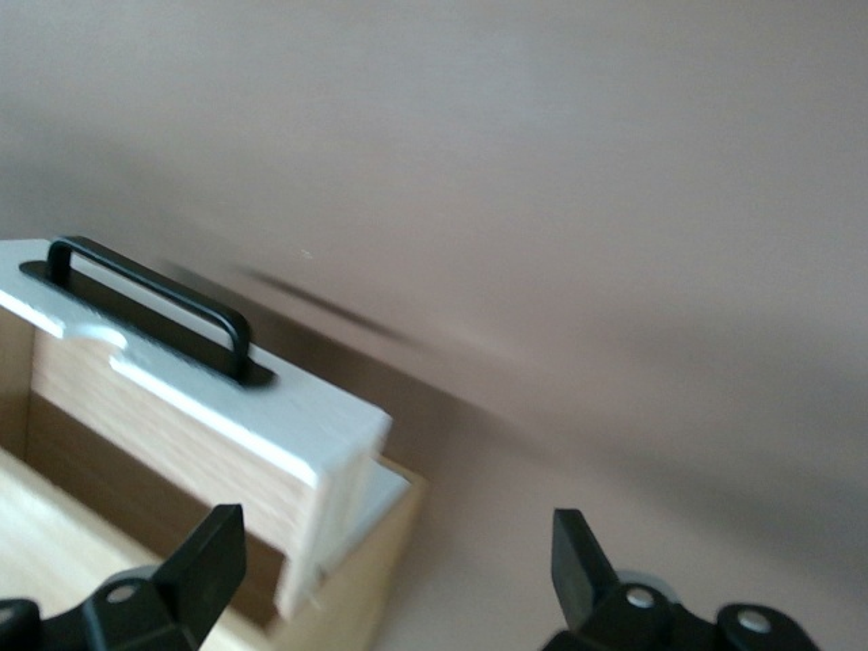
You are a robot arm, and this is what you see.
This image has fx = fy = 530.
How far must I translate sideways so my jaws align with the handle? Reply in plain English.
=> 118 mm to the left, more or less.
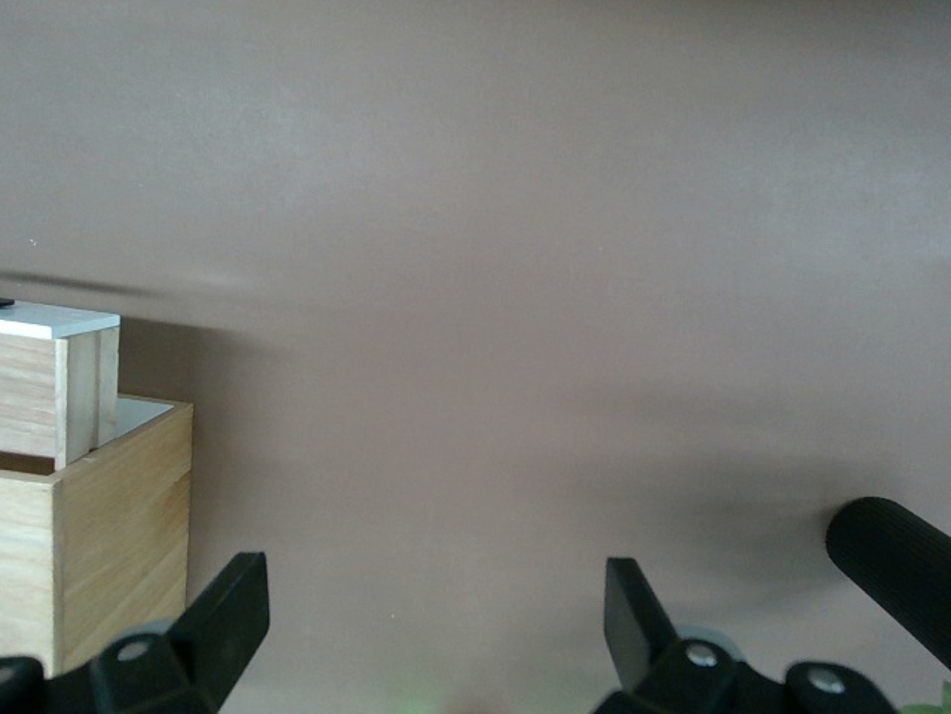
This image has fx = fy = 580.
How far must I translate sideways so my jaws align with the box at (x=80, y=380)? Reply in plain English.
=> 285 mm to the left, more or less.
